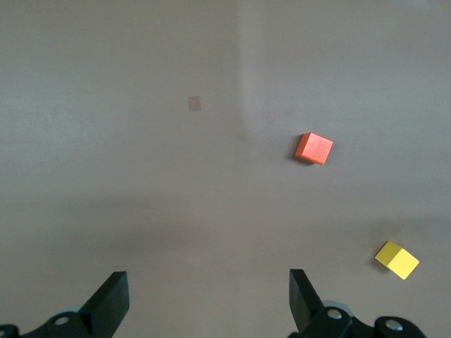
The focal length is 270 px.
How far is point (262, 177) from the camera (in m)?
0.576
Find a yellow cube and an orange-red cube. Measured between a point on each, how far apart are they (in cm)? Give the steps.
Yellow cube: at (392, 255), depth ≈ 56.7 cm
Orange-red cube: at (313, 148), depth ≈ 52.8 cm
Offset in the image plane ≈ 28.3 cm
Depth offset = 56.7 - 52.8 = 3.9 cm
Straight-line distance = √(offset in the image plane² + depth offset²) = √(28.3² + 3.9²) = 28.6 cm
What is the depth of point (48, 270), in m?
0.579
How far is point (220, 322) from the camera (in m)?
0.602
